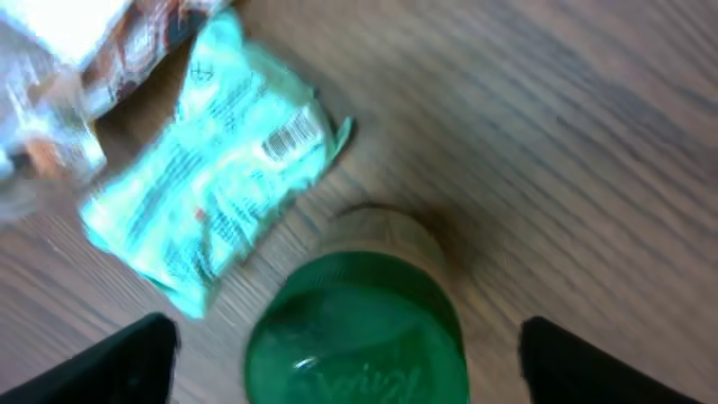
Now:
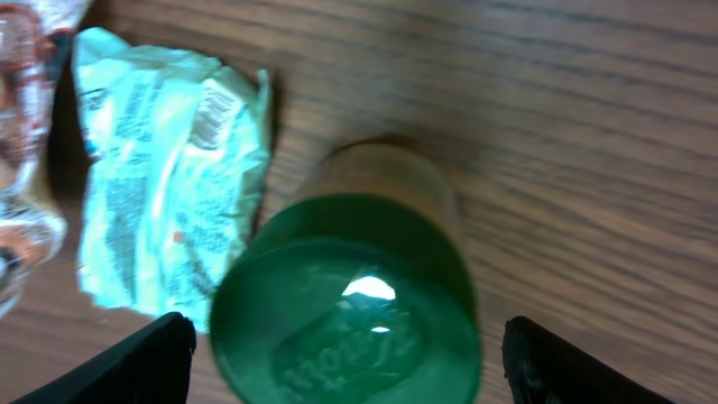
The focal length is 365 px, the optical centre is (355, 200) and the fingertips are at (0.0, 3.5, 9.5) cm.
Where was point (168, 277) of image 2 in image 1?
[175, 247]
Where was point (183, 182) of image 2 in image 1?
[232, 172]
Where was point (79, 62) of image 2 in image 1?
[200, 41]
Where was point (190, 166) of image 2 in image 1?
[247, 163]
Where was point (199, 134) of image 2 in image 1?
[274, 144]
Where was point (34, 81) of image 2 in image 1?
[154, 37]
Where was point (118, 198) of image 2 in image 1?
[176, 162]
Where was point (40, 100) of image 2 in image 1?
[149, 53]
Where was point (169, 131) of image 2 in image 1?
[252, 131]
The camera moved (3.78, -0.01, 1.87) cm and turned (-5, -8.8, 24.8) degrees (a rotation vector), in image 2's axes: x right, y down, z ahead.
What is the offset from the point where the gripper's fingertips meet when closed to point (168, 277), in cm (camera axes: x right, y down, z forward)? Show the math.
In image 1: (175, 247)
Lens distortion: small
Without the rotation = (175, 247) rotated by (5, 8.8, -24.8) degrees = (267, 269)
Parallax in x = 267 - 168 = 99 px
Pixels from centre = 267 - 355 = -88 px
Depth = (focal length × move right - pixels from centre × move ahead) / parallax = (365 × 3.78 - (-88) × 1.87) / 99 = (1379.7 - (-164.56)) / 99 = 1544.26 / 99 = 15.6 cm
Right of the camera = (x - centre x) × depth / focal length = (168 - 355) × 15.6 / 365 = -8.0 cm
Down from the camera = (y - centre y) × depth / focal length = (277 - 200) × 15.6 / 365 = 3.3 cm
Offset = (right, down, depth) - fingertips = (-8.0, 3.3, 15.6) - (0.0, 3.5, 9.5) = (-8.0, -0.2, 6.1) cm
Between the fingers? no
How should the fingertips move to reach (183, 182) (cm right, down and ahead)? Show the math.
In image 1: (232, 172)
Lens distortion: small
Without the rotation = (232, 172) rotated by (5, 8.8, -24.8) degrees = (283, 183)
Parallax in x = 283 - 183 = 100 px
Pixels from centre = 283 - 355 = -72 px
Depth = (focal length × move right - pixels from centre × move ahead) / parallax = (365 × 3.78 - (-72) × 1.87) / 100 = (1379.7 - (-134.64)) / 100 = 1514.34 / 100 = 15.1 cm
Right of the camera = (x - centre x) × depth / focal length = (183 - 355) × 15.1 / 365 = -7.1 cm
Down from the camera = (y - centre y) × depth / focal length = (182 - 200) × 15.1 / 365 = -0.7 cm
Offset = (right, down, depth) - fingertips = (-7.1, -0.7, 15.1) - (0.0, 3.5, 9.5) = (-7.1, -4.2, 5.6) cm
Between the fingers? no
